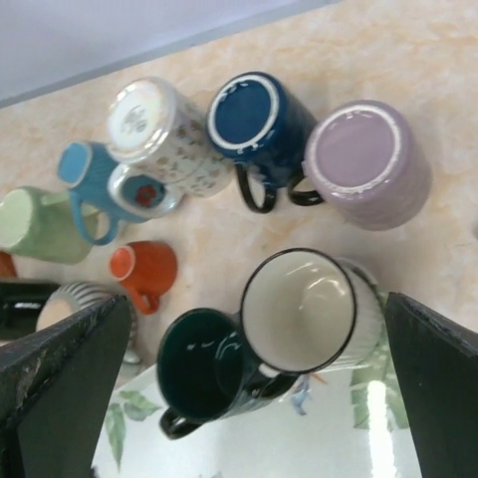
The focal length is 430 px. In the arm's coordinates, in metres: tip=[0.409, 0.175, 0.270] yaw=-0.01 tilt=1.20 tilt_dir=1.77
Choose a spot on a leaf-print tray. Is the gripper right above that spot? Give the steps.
Leaf-print tray: at (331, 432)
Spot straight below the gripper: (397, 339)
Offset right in the image ≈ -0.062 m
Offset up in the image ≈ -0.077 m
Image right, in the arm's axes = (cos(yaw), sin(yaw)) = (cos(-0.01), sin(-0.01)) = (1.000, -0.010)
Image up, in the arm's axes = (-sin(yaw), cos(yaw)) = (0.010, 1.000)
Move = offset right · image right + offset up · image up = -0.062 · (1.000, -0.010) + (-0.077) · (0.010, 1.000) = (-0.063, -0.076) m
Goal = tip + move = (0.409, 0.175) + (-0.063, -0.076) = (0.346, 0.099) m
Distance to move = √((-0.063)² + (-0.076)²) = 0.099 m
Lined up (within 0.02 m)? 0.099 ≥ 0.02, so no
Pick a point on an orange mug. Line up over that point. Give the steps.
Orange mug: at (142, 261)
Spot straight below the gripper: (397, 339)
Offset right in the image ≈ -0.247 m
Offset up in the image ≈ 0.085 m
Image right, in the arm's axes = (cos(yaw), sin(yaw)) = (cos(-0.01), sin(-0.01)) = (1.000, -0.010)
Image up, in the arm's axes = (-sin(yaw), cos(yaw)) = (0.010, 1.000)
Move = offset right · image right + offset up · image up = -0.247 · (1.000, -0.010) + 0.085 · (0.010, 1.000) = (-0.246, 0.087) m
Goal = tip + move = (0.409, 0.175) + (-0.246, 0.087) = (0.163, 0.262) m
Distance to move = √((-0.246)² + 0.087²) = 0.261 m
Lined up to begin with (within 0.02 m)? 0.261 ≥ 0.02, so no
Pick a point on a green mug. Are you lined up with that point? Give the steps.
Green mug: at (40, 236)
Spot straight below the gripper: (397, 339)
Offset right in the image ≈ -0.380 m
Offset up in the image ≈ 0.121 m
Image right, in the arm's axes = (cos(yaw), sin(yaw)) = (cos(-0.01), sin(-0.01)) = (1.000, -0.010)
Image up, in the arm's axes = (-sin(yaw), cos(yaw)) = (0.010, 1.000)
Move = offset right · image right + offset up · image up = -0.380 · (1.000, -0.010) + 0.121 · (0.010, 1.000) = (-0.379, 0.125) m
Goal = tip + move = (0.409, 0.175) + (-0.379, 0.125) = (0.030, 0.300) m
Distance to move = √((-0.379)² + 0.125²) = 0.399 m
Lined up (within 0.02 m)? 0.399 ≥ 0.02, so no
